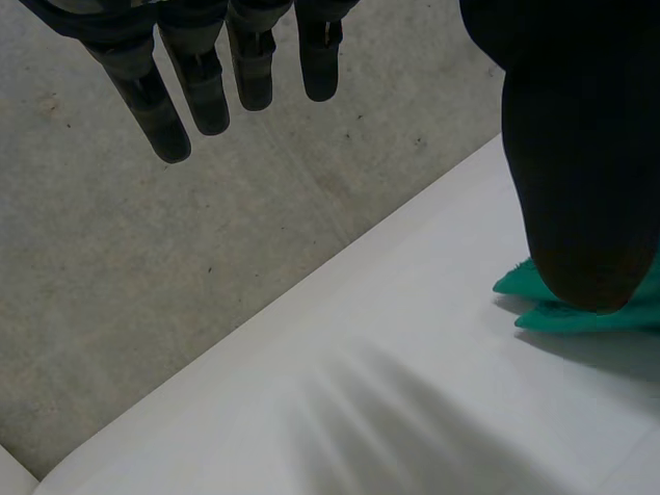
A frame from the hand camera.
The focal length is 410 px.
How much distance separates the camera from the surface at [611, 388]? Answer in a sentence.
It's about 0.182 metres away.
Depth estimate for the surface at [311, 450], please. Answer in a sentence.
I'd estimate 0.265 metres.
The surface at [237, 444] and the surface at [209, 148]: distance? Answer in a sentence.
It's about 0.443 metres.
